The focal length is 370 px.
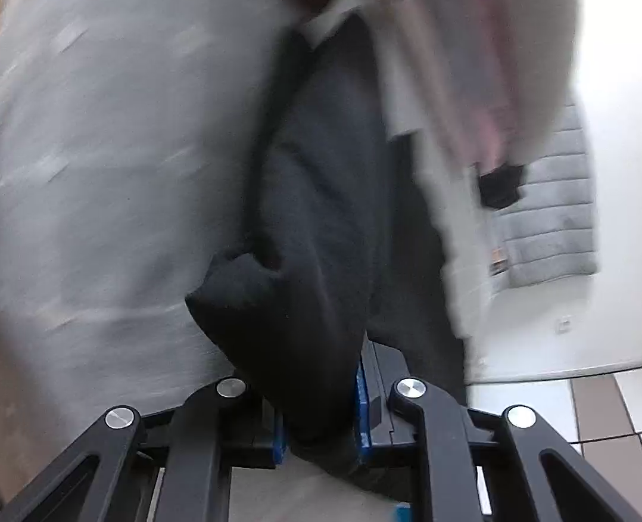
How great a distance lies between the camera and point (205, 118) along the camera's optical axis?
0.661ft

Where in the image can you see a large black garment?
(318, 205)

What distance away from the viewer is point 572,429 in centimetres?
154.0

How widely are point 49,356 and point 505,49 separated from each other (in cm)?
99.8

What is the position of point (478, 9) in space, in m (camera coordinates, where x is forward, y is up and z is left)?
(0.630, 0.556, -0.365)

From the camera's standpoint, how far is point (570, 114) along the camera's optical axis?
174.3 centimetres

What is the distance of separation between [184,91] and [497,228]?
2169 mm

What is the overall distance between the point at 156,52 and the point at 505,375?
280.5 cm

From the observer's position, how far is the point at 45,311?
0.526 feet

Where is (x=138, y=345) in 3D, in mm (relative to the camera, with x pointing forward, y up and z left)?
(174, -47, 96)

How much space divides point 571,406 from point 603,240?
106.9cm

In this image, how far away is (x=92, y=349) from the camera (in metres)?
0.165

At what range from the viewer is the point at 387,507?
408mm

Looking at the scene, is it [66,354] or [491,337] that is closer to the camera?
[66,354]

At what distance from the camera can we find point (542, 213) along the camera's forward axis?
6.425 feet

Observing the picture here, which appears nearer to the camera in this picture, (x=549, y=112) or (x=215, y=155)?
(x=215, y=155)

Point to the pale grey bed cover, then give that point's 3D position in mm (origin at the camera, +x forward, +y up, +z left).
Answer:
[110,134], at (164, 65, 112)

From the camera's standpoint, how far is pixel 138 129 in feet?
0.561

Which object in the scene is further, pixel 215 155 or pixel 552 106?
pixel 552 106
